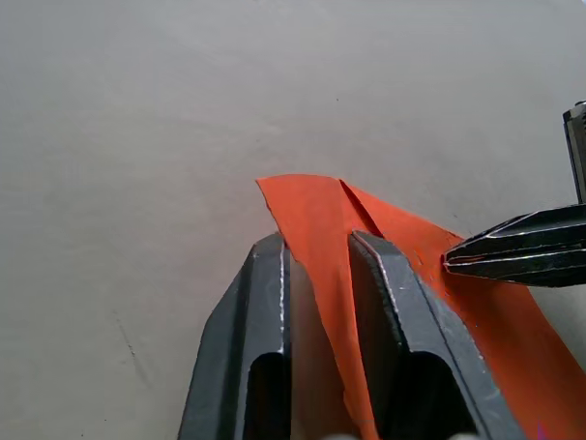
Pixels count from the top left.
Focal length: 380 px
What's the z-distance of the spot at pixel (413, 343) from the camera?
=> 0.062 metres.
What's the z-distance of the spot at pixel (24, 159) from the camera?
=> 0.104 metres.
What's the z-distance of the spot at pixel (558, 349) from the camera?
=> 0.167 metres.
